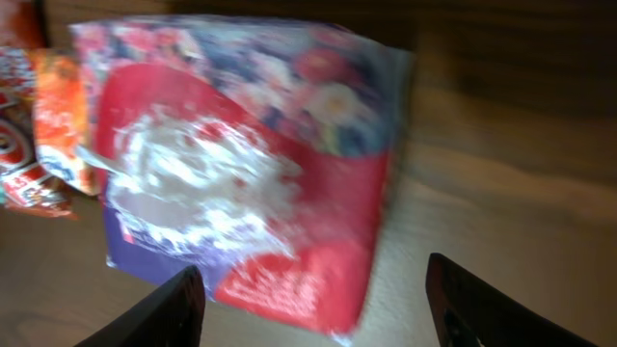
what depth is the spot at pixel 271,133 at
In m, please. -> 0.102 m.
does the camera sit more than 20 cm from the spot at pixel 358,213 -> No.
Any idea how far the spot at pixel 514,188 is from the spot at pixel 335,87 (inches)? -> 3.9 in.
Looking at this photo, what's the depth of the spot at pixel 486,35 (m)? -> 0.126 m.
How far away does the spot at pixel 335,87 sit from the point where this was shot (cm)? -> 9.5 cm.
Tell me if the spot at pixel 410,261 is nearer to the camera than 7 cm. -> No.
